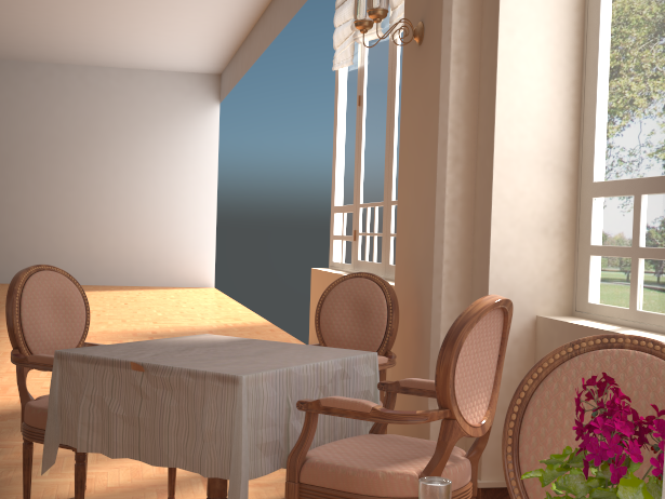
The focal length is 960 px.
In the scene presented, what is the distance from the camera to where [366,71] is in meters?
7.01

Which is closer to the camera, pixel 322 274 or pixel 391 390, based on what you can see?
pixel 391 390

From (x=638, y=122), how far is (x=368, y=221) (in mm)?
3592

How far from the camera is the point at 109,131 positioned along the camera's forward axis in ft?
57.5

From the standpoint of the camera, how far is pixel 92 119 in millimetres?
17445

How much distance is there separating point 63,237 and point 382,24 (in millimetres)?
12035

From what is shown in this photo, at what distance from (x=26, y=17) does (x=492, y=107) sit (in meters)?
11.4

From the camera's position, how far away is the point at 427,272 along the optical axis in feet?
12.8

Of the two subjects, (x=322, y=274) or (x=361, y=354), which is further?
(x=322, y=274)

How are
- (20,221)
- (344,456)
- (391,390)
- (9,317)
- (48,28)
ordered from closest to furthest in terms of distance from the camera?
(344,456), (391,390), (9,317), (48,28), (20,221)

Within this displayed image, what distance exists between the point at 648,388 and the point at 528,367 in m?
2.13

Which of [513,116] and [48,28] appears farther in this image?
[48,28]

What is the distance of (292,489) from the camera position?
2784 millimetres

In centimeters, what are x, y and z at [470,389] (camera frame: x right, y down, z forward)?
(40, 40, 274)

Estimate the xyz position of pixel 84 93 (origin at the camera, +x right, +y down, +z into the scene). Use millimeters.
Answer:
(-4497, -2836, 17394)

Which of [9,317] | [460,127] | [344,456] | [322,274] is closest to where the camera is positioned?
[344,456]

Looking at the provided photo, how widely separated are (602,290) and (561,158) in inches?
21.4

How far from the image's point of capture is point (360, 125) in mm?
7080

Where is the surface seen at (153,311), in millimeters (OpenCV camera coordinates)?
(-2336, 810, 12437)

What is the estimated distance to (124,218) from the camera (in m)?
17.6

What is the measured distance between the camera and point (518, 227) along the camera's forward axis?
3.68 m

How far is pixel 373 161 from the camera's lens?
673 centimetres

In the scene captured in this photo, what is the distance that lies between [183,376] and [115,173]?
50.0 ft
